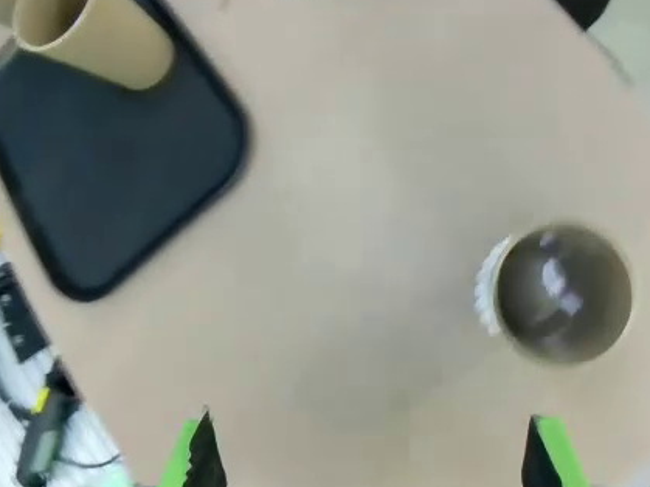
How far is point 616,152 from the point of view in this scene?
0.438 m

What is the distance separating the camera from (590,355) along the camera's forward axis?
0.309 m

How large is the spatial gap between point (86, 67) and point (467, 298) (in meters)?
0.381

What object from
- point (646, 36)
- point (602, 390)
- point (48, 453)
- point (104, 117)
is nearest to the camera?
point (602, 390)

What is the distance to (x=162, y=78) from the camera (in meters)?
0.529

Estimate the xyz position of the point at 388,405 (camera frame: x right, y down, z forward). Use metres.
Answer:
(0.054, 0.139, 0.470)

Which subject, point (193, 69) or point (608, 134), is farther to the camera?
point (193, 69)

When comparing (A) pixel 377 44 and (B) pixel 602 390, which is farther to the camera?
(A) pixel 377 44

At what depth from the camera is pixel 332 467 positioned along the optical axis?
1.565ft

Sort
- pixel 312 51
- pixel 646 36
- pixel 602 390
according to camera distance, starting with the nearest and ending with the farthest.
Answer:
pixel 602 390, pixel 312 51, pixel 646 36

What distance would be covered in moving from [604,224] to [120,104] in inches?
18.60

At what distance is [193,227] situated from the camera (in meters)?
0.516

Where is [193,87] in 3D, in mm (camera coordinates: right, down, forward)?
(-127, -150, 521)

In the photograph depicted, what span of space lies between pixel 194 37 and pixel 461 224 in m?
0.315

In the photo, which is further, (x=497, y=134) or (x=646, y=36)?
(x=646, y=36)

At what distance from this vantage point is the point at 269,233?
0.500 m

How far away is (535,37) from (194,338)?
414mm

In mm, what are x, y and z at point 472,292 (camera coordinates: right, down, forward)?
(123, 40, 459)

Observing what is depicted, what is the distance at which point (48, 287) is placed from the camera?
0.551 meters

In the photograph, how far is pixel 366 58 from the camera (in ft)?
1.604

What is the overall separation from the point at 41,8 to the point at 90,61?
72 mm

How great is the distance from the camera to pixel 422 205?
0.472 metres

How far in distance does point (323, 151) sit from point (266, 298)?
0.139 metres
